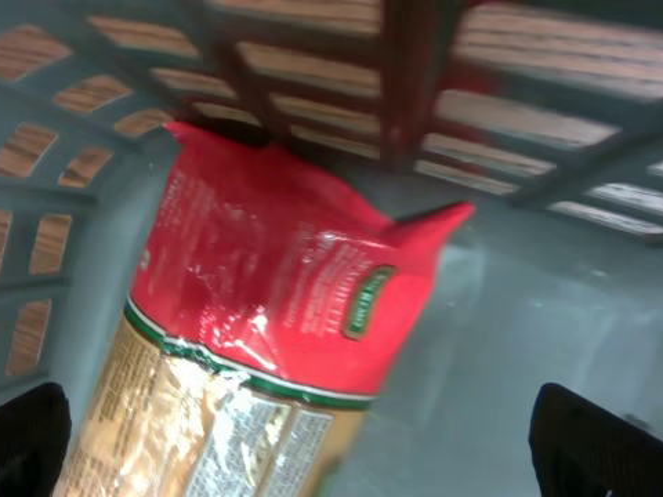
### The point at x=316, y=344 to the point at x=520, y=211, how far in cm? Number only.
7.4

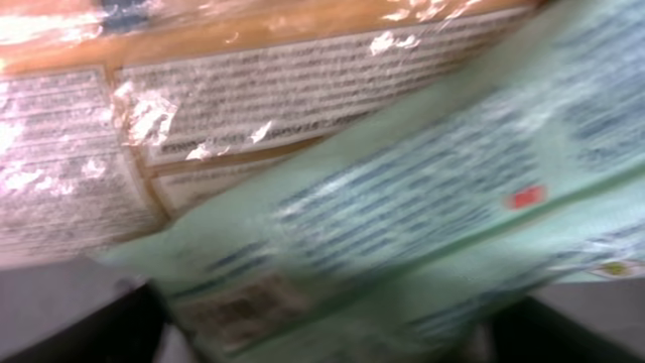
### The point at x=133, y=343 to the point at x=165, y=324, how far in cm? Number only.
1.4

